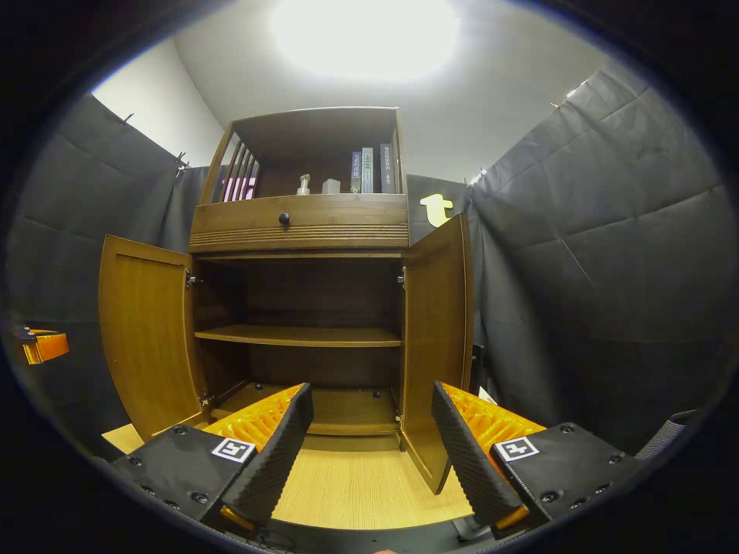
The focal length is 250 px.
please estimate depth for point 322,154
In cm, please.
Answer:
It's roughly 92.0 cm from the lens.
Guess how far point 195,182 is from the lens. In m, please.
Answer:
1.096 m, roughly.
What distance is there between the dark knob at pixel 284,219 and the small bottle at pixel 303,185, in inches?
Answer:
That's roughly 14.7 in.
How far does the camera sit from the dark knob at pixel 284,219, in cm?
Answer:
52.9 cm from the camera.
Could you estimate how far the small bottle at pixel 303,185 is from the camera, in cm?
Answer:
Looks like 82.0 cm.
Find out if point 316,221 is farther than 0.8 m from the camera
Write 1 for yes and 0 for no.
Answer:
0
